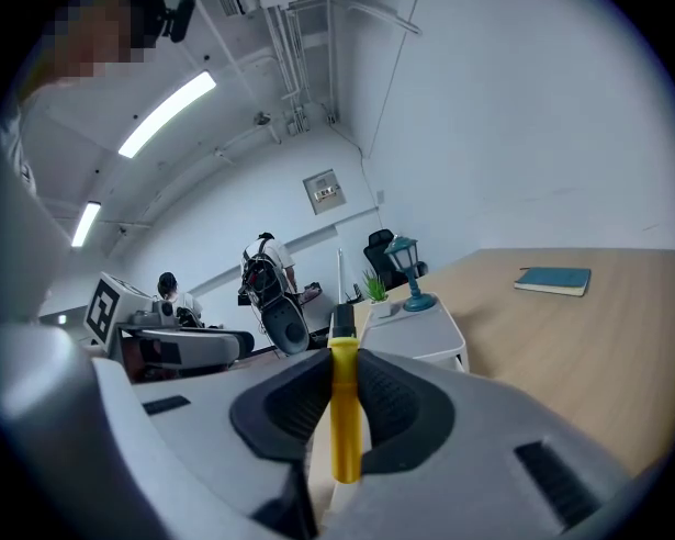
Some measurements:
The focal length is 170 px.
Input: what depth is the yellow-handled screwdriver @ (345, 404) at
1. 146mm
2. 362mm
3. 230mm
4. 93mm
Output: 4. 93mm
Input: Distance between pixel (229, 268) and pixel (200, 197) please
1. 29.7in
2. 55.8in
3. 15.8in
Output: 2. 55.8in
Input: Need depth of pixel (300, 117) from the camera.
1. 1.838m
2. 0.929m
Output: 1. 1.838m
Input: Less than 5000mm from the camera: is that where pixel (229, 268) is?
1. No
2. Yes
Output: 2. Yes
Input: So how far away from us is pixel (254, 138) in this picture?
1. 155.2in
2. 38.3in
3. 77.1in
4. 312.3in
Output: 3. 77.1in
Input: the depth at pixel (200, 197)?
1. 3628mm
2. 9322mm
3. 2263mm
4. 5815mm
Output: 3. 2263mm
